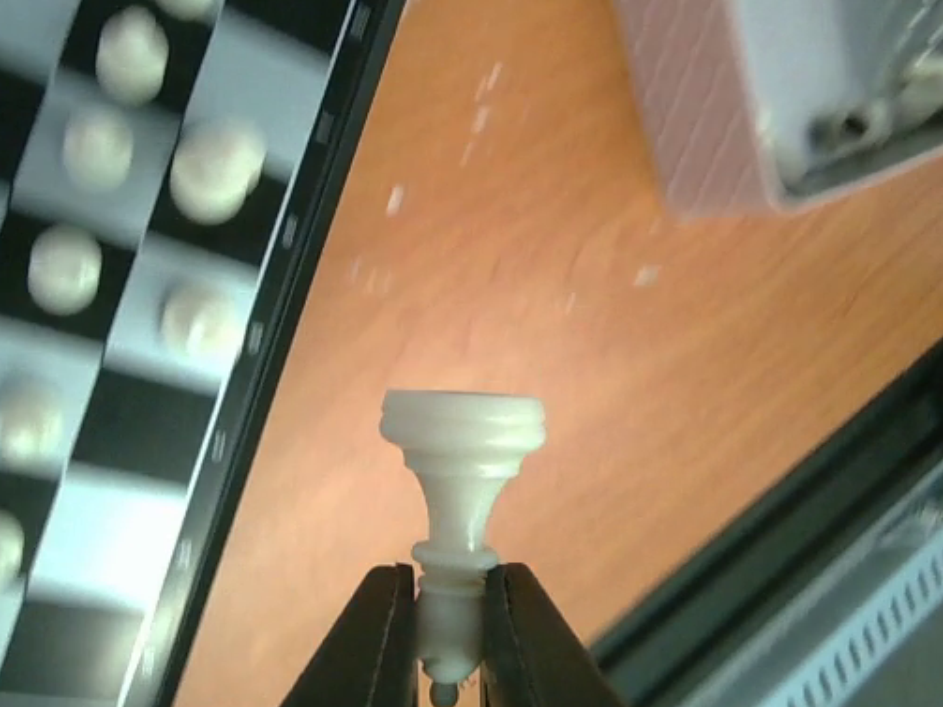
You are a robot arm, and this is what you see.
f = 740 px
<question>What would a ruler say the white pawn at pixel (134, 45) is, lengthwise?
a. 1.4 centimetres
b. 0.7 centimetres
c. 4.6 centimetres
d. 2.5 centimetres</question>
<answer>d. 2.5 centimetres</answer>
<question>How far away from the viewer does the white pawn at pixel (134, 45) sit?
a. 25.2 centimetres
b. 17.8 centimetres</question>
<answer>b. 17.8 centimetres</answer>
